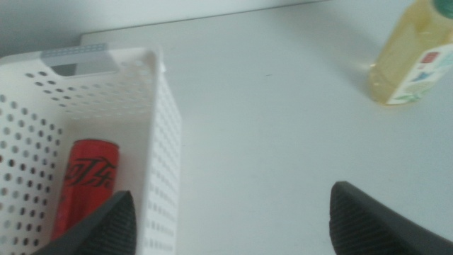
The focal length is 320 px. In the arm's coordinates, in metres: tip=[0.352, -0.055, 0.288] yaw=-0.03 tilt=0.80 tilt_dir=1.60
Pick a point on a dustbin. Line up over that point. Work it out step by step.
Dustbin: at (162, 142)
Going straight down, the gripper lands at: (250, 253)
Gap right in the image: about -0.079 m
Gap up in the image: about 0.098 m
Image right, in the arm's axes = (cos(yaw), sin(yaw)) = (cos(-0.03), sin(-0.03)) = (1.000, -0.030)
Image up, in the arm's axes = (-sin(yaw), cos(yaw)) = (0.030, 1.000)
Move = gap right * image right + gap up * image up = -0.079 * (1.000, -0.030) + 0.098 * (0.030, 1.000) = (-0.076, 0.100) m
New position = tip + move = (0.352, -0.055) + (-0.076, 0.100) = (0.276, 0.045) m
Length of the move = sqrt((-0.076)^2 + 0.100^2) = 0.126 m
Lined up to begin with (within 0.02 m)? 0.126 >= 0.02, so no
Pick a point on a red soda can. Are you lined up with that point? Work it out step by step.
Red soda can: at (84, 185)
Going straight down, the gripper lands at: (250, 253)
Gap right in the image: about -0.175 m
Gap up in the image: about 0.072 m
Image right, in the arm's axes = (cos(yaw), sin(yaw)) = (cos(-0.03), sin(-0.03)) = (1.000, -0.030)
Image up, in the arm's axes = (-sin(yaw), cos(yaw)) = (0.030, 1.000)
Move = gap right * image right + gap up * image up = -0.175 * (1.000, -0.030) + 0.072 * (0.030, 1.000) = (-0.173, 0.077) m
New position = tip + move = (0.352, -0.055) + (-0.173, 0.077) = (0.179, 0.022) m
Length of the move = sqrt((-0.173)^2 + 0.077^2) = 0.189 m
Lined up (within 0.02 m)? 0.189 >= 0.02, so no
